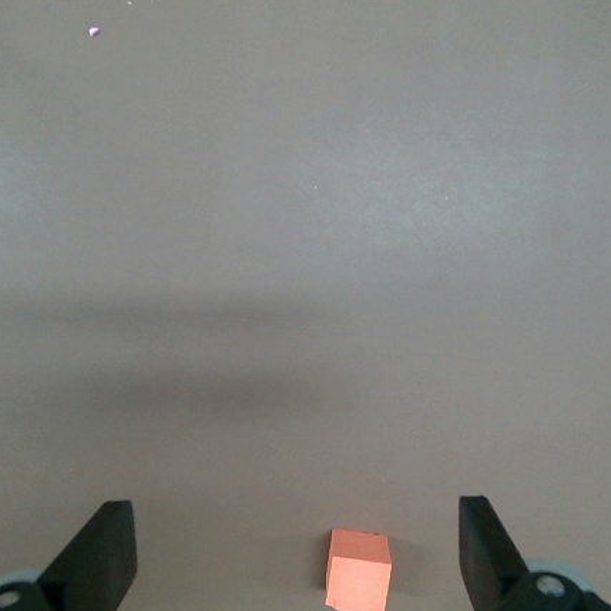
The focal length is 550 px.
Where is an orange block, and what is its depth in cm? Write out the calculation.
Pixel: (358, 571)
Opposite edges: (328, 568), (389, 576)
Apparent size = √((389 - 328)² + (576 - 568)²) = 62 px
Physical size ≈ 6.3 cm
Distance from the camera = focal length × physical size / apparent size = 550 × 6.3 / 62 = 55.9 cm
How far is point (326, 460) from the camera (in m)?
0.606
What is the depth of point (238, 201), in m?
0.571
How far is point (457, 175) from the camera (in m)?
0.570
